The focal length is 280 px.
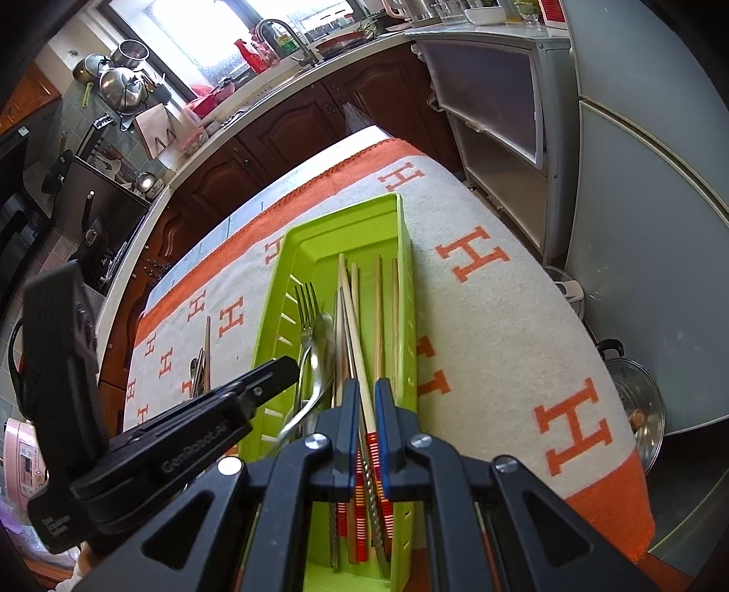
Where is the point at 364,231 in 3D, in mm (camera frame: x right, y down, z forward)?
(-1, -77, 250)

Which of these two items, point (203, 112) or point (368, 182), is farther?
point (203, 112)

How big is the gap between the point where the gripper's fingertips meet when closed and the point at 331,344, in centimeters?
9.9

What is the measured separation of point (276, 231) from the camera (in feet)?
1.190

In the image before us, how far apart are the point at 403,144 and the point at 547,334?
323mm

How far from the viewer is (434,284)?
0.213 metres

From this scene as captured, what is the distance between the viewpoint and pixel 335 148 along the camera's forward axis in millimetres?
432

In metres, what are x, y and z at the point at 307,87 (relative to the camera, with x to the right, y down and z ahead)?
(-0.200, -0.785, 0.713)

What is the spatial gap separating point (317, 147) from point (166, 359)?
2.965ft

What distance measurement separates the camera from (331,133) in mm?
874

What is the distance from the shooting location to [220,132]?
821 millimetres

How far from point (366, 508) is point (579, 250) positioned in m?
0.719

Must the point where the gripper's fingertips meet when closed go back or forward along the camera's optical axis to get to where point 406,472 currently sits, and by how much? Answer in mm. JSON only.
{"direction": "back", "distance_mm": 59}

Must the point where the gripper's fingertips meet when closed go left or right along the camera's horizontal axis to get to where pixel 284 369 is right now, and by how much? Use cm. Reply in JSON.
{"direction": "left", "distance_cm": 5.0}

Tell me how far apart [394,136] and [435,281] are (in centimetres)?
98.3

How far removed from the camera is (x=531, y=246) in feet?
2.536

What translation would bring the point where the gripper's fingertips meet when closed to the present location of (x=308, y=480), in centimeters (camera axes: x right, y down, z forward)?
(-1.7, 0.9, -6.4)

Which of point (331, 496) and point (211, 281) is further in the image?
point (211, 281)

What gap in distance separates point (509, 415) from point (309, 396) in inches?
5.78

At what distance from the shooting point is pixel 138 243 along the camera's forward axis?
629mm

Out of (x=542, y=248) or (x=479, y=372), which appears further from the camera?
(x=542, y=248)

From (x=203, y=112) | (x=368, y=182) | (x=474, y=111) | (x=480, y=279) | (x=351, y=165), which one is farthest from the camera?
(x=203, y=112)

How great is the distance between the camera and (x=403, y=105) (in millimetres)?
831

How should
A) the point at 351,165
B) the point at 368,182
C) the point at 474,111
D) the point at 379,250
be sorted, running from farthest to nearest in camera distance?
the point at 474,111, the point at 351,165, the point at 368,182, the point at 379,250

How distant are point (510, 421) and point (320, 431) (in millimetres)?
121

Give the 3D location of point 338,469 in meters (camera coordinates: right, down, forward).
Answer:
(-0.008, 0.044, 0.070)

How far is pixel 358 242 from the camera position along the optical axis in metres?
0.259
